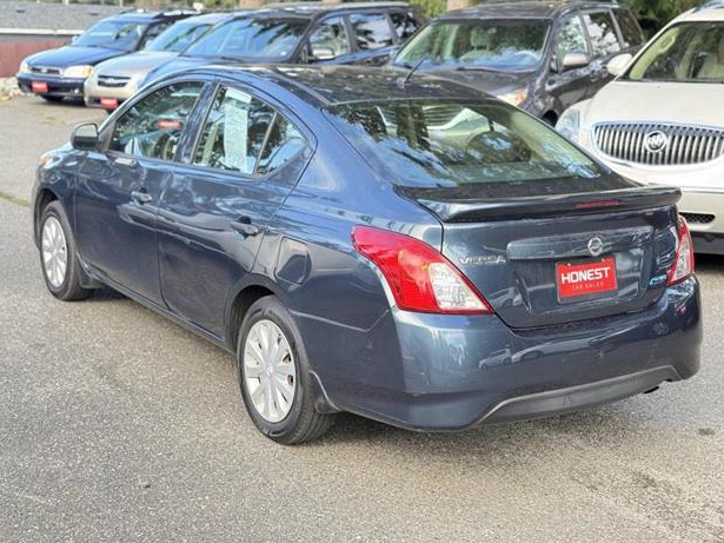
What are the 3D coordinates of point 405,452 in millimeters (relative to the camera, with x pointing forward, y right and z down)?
(4621, 190, 792)

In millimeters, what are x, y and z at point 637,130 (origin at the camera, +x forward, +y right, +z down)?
(7838, 2042, -1047)

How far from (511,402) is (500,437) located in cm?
82

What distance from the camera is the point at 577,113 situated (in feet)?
27.4

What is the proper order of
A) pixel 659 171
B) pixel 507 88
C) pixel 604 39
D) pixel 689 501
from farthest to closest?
pixel 604 39
pixel 507 88
pixel 659 171
pixel 689 501

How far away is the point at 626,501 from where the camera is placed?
4.17 m

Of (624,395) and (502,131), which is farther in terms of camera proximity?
(502,131)

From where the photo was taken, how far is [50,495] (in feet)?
13.6

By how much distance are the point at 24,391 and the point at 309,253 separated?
1.86 metres

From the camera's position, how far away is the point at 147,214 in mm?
5554

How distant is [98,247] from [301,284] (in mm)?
2249

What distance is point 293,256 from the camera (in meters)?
4.44

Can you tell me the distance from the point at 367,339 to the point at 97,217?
2.65 m

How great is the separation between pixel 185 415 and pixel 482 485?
4.99 ft

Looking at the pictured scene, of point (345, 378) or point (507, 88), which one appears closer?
point (345, 378)

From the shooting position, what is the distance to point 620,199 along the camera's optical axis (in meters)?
4.30

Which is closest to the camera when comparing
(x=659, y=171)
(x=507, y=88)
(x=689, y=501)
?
(x=689, y=501)

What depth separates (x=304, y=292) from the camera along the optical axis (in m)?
4.36

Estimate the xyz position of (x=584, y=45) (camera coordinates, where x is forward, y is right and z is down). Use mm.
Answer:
(11539, 2428, -2466)

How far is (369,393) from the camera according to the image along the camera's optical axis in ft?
13.6

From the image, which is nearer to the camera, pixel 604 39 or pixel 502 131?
pixel 502 131

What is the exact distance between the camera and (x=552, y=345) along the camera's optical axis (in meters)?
4.06

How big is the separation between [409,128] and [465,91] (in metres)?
0.80
